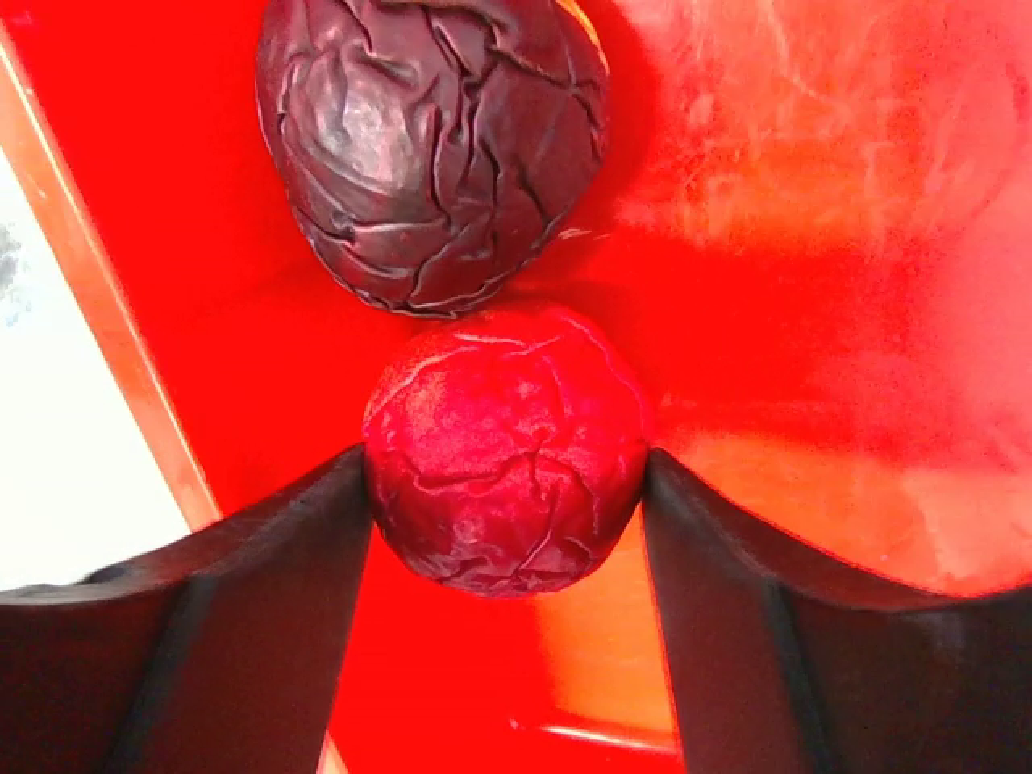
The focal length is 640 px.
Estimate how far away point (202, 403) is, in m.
0.127
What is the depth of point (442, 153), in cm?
10.3
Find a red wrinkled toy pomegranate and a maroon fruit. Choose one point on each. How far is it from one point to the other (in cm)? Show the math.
Red wrinkled toy pomegranate: pixel (507, 423), depth ≈ 11.7 cm
Maroon fruit: pixel (436, 128), depth ≈ 10.1 cm
Gap across the image ≈ 4.9 cm
Depth gap = 11.7 - 10.1 = 1.6 cm
Straight-line distance = √(gap across the image² + depth gap²) = √(4.9² + 1.6²) = 5.2 cm
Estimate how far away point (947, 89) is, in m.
0.120
